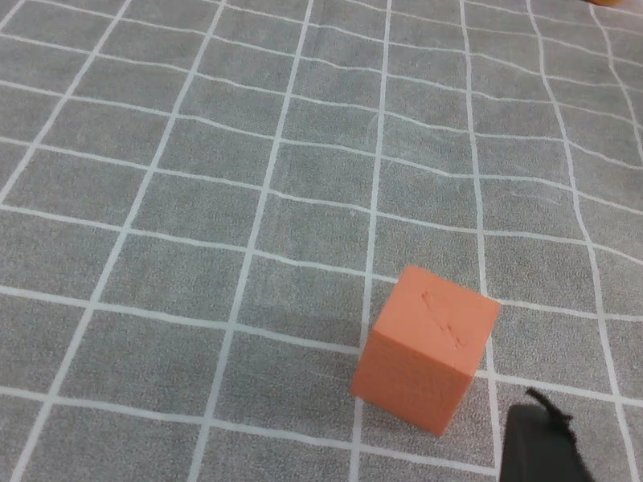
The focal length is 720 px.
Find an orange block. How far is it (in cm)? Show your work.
Location: (427, 349)
Edge pixels: (395, 415), (454, 283)
Apparent size = sqrt((454 - 395)**2 + (415 - 283)**2) = 145 px
True size ~ 4.8 cm
Depth = focal length * true size / apparent size = 720 * 4.8 / 145 = 23.8 cm
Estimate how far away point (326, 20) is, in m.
0.437
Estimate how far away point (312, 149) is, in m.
0.340
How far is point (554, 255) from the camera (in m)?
0.322
